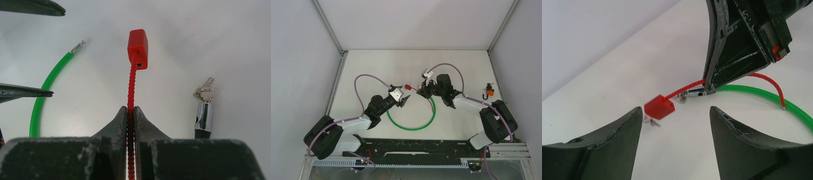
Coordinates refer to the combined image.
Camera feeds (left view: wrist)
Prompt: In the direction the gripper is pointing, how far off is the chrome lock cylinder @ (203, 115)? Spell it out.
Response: three centimetres

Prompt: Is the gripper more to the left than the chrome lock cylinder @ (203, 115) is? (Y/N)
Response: Y

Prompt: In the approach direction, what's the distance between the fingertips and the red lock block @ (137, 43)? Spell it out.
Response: six centimetres

